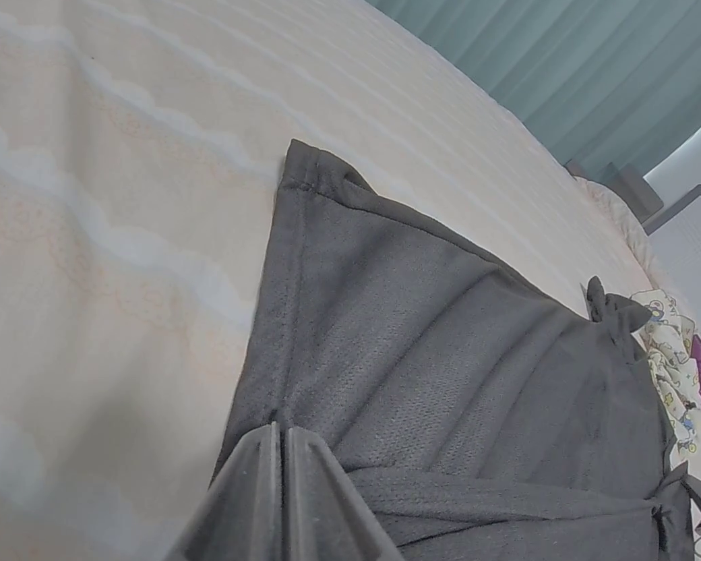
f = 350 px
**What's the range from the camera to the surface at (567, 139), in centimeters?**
It's roughly 150 centimeters from the lens.

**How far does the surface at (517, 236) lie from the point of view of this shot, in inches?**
Roughly 14 inches.

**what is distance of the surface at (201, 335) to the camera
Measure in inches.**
It's 4 inches away.

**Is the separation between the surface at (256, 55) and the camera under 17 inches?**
yep

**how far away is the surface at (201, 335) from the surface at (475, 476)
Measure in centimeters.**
About 13 centimeters, straight-line.

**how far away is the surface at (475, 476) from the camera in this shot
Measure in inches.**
It's 6 inches away.

